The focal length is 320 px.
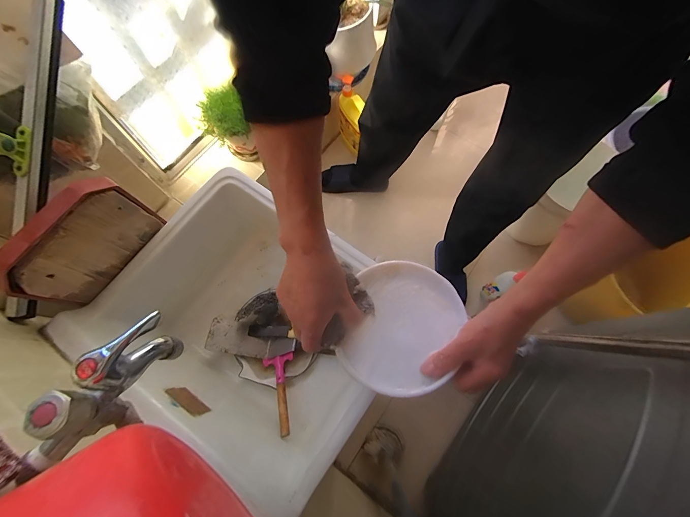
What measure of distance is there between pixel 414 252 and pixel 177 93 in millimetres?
817

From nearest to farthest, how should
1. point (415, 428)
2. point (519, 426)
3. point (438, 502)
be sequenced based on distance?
point (519, 426)
point (438, 502)
point (415, 428)

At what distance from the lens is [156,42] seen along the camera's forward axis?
72.5 centimetres

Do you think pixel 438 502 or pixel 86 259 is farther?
pixel 438 502

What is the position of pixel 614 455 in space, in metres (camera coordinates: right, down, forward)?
(0.392, 0.287, 0.461)

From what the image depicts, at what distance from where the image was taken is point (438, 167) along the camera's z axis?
1.031 m

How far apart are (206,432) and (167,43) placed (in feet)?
2.838

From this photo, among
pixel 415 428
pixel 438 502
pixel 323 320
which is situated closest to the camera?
pixel 323 320

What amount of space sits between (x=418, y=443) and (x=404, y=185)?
0.778 metres

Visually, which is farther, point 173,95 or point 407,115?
point 173,95

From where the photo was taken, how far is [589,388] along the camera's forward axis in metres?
0.569

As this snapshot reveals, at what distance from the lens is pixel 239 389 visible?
0.687m

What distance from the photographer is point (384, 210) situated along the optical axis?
107.0 centimetres

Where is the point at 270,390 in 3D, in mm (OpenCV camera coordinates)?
(-165, 291, 697)

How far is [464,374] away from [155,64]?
3.010ft

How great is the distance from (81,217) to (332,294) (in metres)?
0.367

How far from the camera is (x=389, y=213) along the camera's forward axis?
3.514 feet

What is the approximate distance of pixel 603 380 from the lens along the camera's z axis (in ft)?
1.830

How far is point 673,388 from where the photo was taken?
0.406 m

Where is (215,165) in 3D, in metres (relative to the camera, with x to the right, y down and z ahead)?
(-0.397, -0.285, 0.970)

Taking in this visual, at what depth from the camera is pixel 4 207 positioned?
22.91 inches

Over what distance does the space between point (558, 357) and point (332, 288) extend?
1.970 feet

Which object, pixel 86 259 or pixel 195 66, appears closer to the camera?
pixel 86 259
